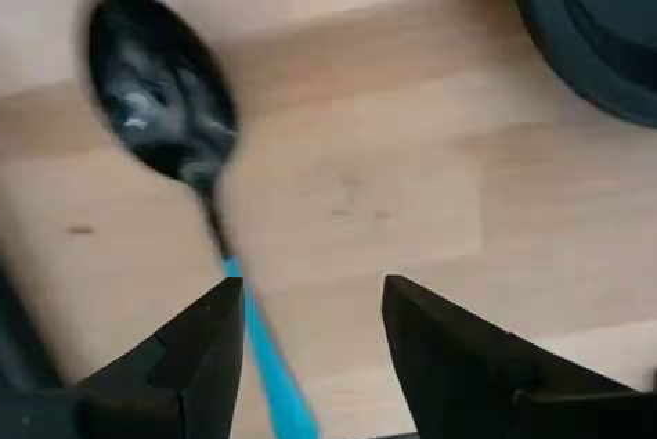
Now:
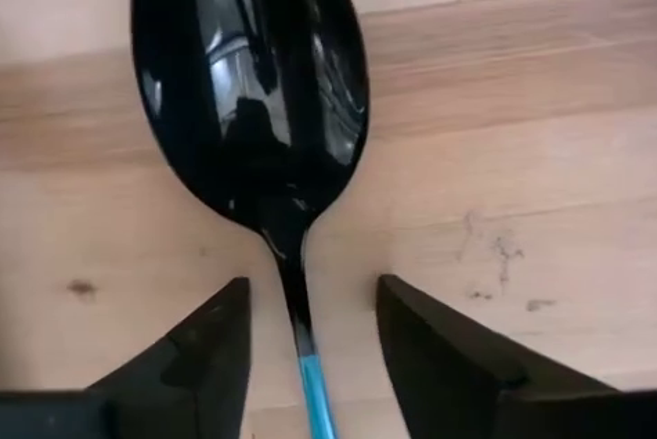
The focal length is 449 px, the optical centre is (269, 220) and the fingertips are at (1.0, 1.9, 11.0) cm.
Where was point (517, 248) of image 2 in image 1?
[359, 179]
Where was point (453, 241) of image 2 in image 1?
[316, 178]
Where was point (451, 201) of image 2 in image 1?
[310, 152]
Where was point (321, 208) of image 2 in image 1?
[221, 162]
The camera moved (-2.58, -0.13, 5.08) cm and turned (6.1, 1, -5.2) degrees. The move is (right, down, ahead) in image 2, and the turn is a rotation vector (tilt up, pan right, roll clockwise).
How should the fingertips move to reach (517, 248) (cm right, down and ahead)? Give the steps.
Match in image 1: (359, 179)
Lens distortion: small
Corrected for the turn = (359, 179) rotated by (-6.1, -1, 5.2) degrees = (352, 235)
Parallax in x = 352 - 517 = -165 px
Pixels from centre = 352 - 269 = 83 px
Depth = (focal length × move right - pixels from centre × move ahead) / parallax = (449 × (-2.58) - 83 × 5.08) / (-165) = (-1158.42 - 421.64) / (-165) = -1580.06 / (-165) = 9.6 cm
Right of the camera = (x - centre x) × depth / focal length = (517 - 269) × 9.6 / 449 = 5.3 cm
Down from the camera = (y - centre y) × depth / focal length = (248 - 220) × 9.6 / 449 = 0.6 cm
From the fingertips = (right, down, depth) - fingertips = (5.3, 0.6, 9.6) - (1.0, 1.9, 11.0) = (4.3, -1.3, -1.4) cm
Between the fingers? maybe
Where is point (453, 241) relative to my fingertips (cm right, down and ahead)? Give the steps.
Match in image 1: (316, 178)
Lens distortion: small
Corrected for the turn = (316, 178) rotated by (-6.1, -1, 5.2) degrees = (309, 230)
Parallax in x = 309 - 453 = -144 px
Pixels from centre = 309 - 269 = 40 px
Depth = (focal length × move right - pixels from centre × move ahead) / parallax = (449 × (-2.58) - 40 × 5.08) / (-144) = (-1158.42 - 203.2) / (-144) = -1361.62 / (-144) = 9.5 cm
Right of the camera = (x - centre x) × depth / focal length = (453 - 269) × 9.5 / 449 = 3.9 cm
Down from the camera = (y - centre y) × depth / focal length = (241 - 220) × 9.5 / 449 = 0.4 cm
From the fingertips = (right, down, depth) - fingertips = (3.9, 0.4, 9.5) - (1.0, 1.9, 11.0) = (2.9, -1.5, -1.5) cm
Between the fingers? no
